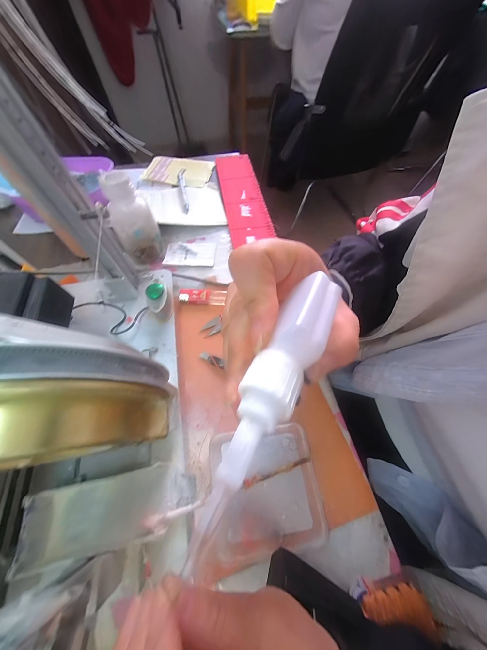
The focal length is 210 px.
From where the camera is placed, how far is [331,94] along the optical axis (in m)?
0.85

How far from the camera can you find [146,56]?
3.456ft

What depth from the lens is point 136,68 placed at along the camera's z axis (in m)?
1.10

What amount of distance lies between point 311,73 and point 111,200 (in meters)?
0.99

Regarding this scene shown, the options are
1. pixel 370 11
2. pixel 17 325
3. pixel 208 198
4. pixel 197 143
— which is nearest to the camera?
pixel 17 325

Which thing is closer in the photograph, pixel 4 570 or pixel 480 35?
pixel 4 570

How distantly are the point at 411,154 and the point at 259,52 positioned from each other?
4.102ft

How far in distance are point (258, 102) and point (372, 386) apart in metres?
1.79

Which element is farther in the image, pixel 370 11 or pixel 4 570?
pixel 370 11

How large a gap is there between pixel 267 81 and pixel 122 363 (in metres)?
1.79

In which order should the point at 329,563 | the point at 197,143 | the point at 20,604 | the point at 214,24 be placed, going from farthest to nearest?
the point at 197,143
the point at 214,24
the point at 329,563
the point at 20,604

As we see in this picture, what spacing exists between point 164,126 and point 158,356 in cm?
186.9

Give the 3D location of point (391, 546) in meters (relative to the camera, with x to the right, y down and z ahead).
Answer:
(0.143, 0.214, 0.204)

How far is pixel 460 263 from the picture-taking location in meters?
0.15

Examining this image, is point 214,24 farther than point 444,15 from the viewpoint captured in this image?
Yes

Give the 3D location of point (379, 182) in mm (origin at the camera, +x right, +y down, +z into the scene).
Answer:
(1002, -1050, 1560)

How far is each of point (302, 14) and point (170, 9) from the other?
741mm

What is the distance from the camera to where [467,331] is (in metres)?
0.16

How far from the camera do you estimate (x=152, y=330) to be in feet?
0.93

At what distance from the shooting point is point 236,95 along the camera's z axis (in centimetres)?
129.4

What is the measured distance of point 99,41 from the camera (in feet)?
3.44

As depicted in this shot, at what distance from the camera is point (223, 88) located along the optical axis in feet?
4.17

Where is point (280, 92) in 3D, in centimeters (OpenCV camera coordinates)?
(15.0, -94.0, 85.7)
